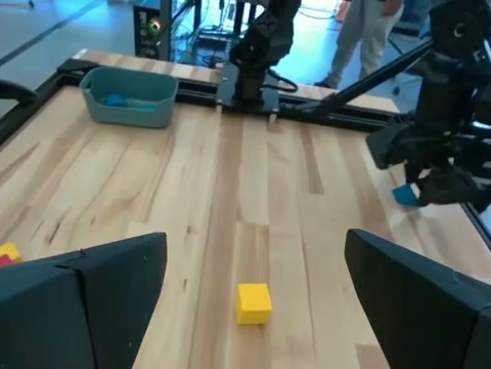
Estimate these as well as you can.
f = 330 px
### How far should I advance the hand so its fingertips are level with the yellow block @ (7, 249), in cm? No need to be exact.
20 cm forward.

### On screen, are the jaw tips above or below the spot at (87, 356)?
The jaw tips appear above the spot at (87, 356) in the image.

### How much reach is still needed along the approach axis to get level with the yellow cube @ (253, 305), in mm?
166 mm or so.

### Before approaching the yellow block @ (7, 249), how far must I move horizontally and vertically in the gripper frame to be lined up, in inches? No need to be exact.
Move 9 in left and 5 in down.

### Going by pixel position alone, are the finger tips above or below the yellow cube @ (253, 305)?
The finger tips appear above the yellow cube @ (253, 305) in the frame.

